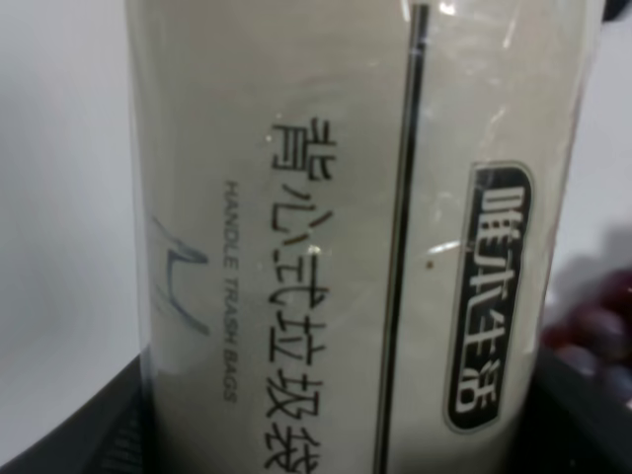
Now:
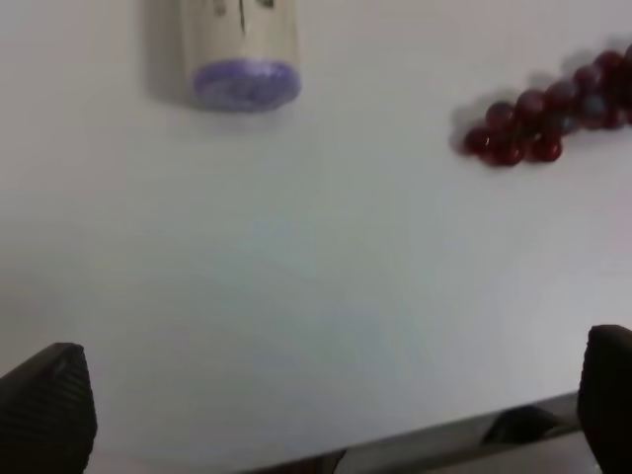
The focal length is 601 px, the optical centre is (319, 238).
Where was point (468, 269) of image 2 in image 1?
out of view
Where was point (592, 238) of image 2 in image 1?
out of view
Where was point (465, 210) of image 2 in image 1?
out of view
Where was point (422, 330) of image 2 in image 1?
out of view
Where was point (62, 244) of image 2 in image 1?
out of view
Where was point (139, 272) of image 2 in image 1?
out of view
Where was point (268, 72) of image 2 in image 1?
out of view
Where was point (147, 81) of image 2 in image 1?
out of view
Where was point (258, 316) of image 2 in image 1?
out of view
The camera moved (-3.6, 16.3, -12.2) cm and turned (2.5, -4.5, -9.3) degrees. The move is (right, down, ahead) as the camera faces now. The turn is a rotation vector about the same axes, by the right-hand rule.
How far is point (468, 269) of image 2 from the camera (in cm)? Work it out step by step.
Same point in image 1: out of view, so can't triangulate
Depth by eye ≈ 37.4 cm
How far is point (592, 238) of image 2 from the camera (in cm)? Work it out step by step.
Same point in image 1: out of view, so can't triangulate
Depth by eye ≈ 38.5 cm
